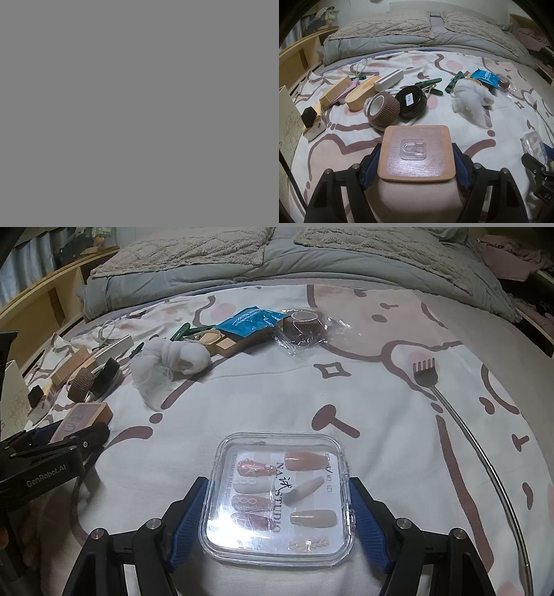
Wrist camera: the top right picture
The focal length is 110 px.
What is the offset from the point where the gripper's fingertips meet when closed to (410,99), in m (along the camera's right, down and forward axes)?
(-0.006, -0.058, 0.005)

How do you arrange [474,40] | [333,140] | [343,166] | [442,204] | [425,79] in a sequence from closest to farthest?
[442,204] → [343,166] → [333,140] → [425,79] → [474,40]

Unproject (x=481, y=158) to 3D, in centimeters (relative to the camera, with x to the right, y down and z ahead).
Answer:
(7.6, 4.7, 9.8)

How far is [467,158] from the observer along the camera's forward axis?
81 millimetres

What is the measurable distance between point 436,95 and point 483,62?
10.38 inches

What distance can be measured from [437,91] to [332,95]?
209 mm

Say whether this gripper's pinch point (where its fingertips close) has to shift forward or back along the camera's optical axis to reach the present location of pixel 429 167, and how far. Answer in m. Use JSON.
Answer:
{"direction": "back", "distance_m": 0.043}

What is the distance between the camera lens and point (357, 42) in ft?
1.390

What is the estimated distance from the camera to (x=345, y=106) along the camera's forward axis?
0.172m

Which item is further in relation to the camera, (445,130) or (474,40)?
(474,40)

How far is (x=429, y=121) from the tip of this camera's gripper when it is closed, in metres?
0.036

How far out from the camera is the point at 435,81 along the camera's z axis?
6.30 inches

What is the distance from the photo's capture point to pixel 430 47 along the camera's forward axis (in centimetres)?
49.5

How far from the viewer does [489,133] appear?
0.118 meters

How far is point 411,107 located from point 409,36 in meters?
0.552

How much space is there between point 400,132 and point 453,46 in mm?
649

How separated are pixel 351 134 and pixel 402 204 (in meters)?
0.112

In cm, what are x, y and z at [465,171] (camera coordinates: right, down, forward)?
(3.9, 4.3, 6.9)

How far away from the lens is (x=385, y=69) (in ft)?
0.777

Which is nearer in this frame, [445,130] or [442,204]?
[442,204]

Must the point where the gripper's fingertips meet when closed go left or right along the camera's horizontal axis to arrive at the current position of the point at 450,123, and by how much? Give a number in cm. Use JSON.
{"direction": "right", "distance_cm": 4.6}

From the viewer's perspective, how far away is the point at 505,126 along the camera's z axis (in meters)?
0.122

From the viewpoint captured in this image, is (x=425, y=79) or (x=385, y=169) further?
(x=425, y=79)

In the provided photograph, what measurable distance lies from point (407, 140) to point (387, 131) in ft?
0.089

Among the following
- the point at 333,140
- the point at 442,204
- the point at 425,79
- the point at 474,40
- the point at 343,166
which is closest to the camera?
the point at 442,204

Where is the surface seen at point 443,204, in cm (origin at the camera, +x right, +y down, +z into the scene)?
(2.6, 8.1, 7.1)

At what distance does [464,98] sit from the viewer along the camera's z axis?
0.422 feet
